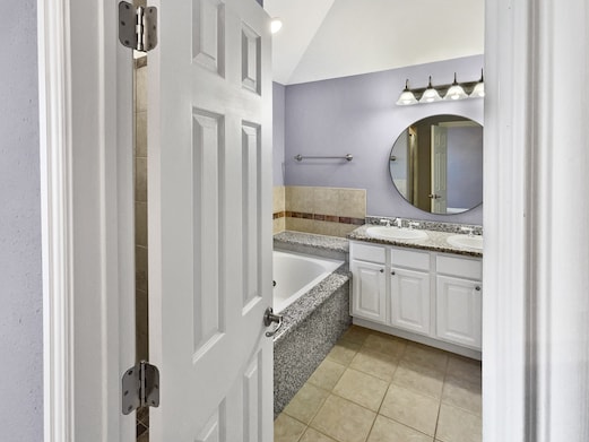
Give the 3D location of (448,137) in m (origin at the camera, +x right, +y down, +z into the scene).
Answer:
(1.33, -0.74, 2.90)

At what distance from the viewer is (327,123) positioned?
11.3 feet

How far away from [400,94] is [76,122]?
301 cm

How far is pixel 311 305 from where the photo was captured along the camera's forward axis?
2254mm

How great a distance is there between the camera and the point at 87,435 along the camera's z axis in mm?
604

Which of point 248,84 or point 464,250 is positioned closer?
point 248,84

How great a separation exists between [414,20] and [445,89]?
25.9 inches

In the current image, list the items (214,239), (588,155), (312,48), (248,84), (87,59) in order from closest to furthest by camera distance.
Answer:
(588,155)
(87,59)
(214,239)
(248,84)
(312,48)

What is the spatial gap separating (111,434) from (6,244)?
47cm

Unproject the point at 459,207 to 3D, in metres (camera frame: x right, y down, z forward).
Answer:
(1.42, -0.13, 2.92)

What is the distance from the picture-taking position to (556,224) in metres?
0.26

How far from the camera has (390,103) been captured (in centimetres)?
310

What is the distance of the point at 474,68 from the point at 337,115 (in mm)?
1226

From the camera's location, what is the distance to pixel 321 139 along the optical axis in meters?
3.49

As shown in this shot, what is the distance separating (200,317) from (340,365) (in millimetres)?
1858

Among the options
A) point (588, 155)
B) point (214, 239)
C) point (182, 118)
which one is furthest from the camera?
point (214, 239)

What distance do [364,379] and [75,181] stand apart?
2229 millimetres

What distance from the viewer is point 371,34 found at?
2724 millimetres

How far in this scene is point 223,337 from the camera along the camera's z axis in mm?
919

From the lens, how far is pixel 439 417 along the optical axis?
1954 mm

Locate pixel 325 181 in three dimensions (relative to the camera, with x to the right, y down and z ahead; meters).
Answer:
(0.32, -0.44, 3.53)

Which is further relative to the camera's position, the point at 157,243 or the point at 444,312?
the point at 444,312

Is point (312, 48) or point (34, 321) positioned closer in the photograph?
point (34, 321)
